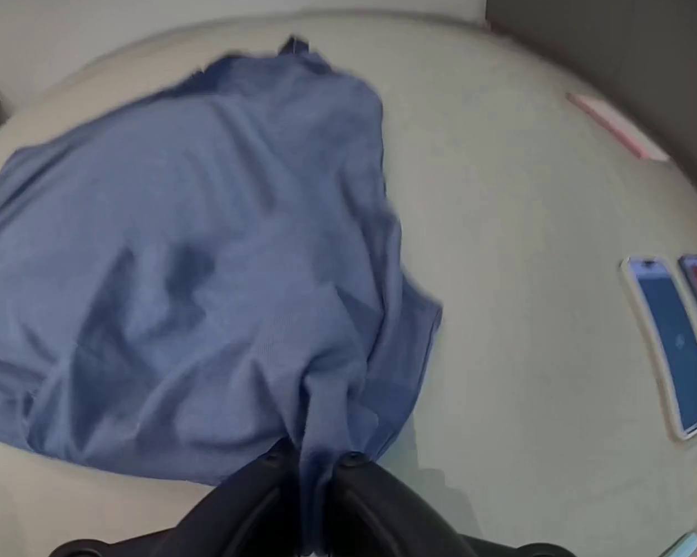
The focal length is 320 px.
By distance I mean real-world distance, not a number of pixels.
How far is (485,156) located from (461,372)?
0.726ft

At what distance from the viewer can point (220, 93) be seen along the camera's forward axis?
0.35 m

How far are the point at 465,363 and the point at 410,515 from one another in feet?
0.36

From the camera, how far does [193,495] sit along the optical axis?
116 mm

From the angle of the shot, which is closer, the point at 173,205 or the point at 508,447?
the point at 508,447

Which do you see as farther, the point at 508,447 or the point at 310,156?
the point at 310,156

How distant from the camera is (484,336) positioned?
0.17 meters

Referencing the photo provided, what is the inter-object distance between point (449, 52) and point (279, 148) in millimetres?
534

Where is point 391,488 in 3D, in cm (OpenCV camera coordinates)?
(1.2, 5.4, 6.9)

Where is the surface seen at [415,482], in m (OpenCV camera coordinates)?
(0.033, 0.093, 0.123)

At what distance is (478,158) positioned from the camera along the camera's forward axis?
0.902 ft

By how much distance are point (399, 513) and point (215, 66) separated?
52.9cm

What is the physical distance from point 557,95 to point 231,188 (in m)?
0.62

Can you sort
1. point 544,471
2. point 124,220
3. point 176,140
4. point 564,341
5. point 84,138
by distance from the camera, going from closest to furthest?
point 544,471, point 564,341, point 124,220, point 176,140, point 84,138

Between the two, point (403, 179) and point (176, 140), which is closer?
point (403, 179)

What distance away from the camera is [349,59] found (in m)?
0.45

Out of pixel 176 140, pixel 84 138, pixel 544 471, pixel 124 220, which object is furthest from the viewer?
pixel 84 138

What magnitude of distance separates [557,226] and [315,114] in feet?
0.79

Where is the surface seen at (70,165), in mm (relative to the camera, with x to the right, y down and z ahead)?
(-340, -153, 275)

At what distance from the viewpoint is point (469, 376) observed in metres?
0.15

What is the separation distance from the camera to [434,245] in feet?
0.67

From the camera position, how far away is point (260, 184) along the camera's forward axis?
0.22 meters

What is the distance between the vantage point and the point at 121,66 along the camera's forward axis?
0.65 meters
